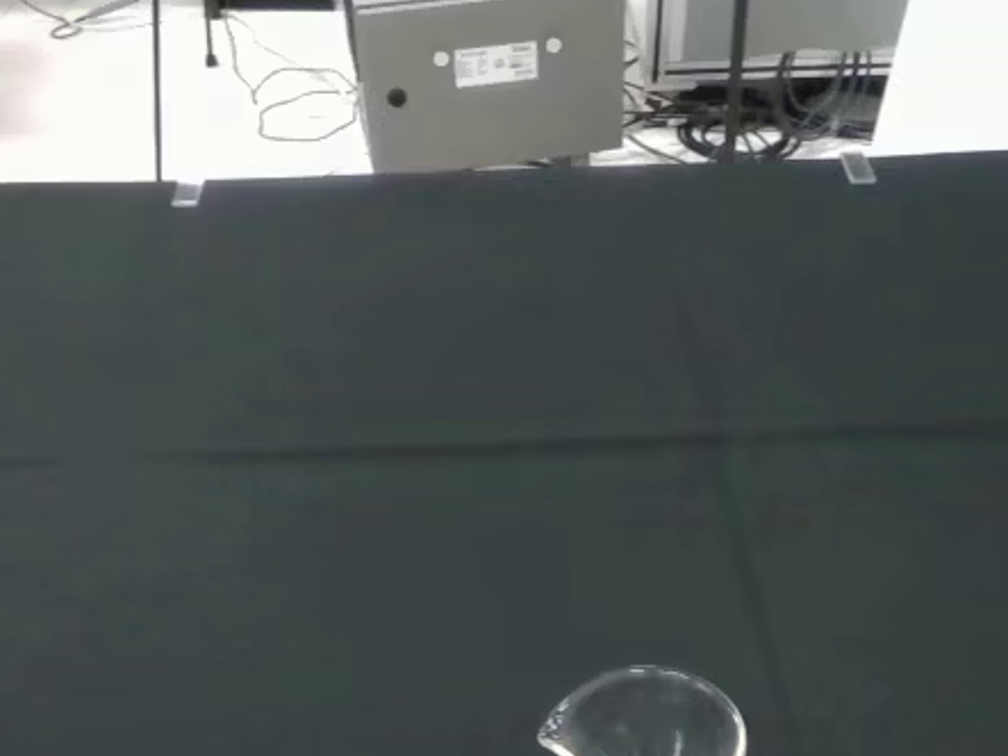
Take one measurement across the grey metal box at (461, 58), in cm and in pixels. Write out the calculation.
True size ~ 39.4 cm
Endpoints: (358, 70), (622, 42)
Size in the image = sqrt((622 - 358)**2 + (70 - 42)**2) = 265 px
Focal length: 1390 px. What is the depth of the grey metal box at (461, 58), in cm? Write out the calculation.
Distance = focal length * true size / size in the image = 1390 * 39.4 / 265 = 206.7 cm
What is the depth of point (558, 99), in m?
2.110
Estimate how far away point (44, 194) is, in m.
1.030
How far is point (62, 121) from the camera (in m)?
2.577
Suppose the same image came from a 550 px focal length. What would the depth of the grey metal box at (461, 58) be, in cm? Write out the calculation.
Distance = focal length * true size / size in the image = 550 * 39.4 / 265 = 81.8 cm
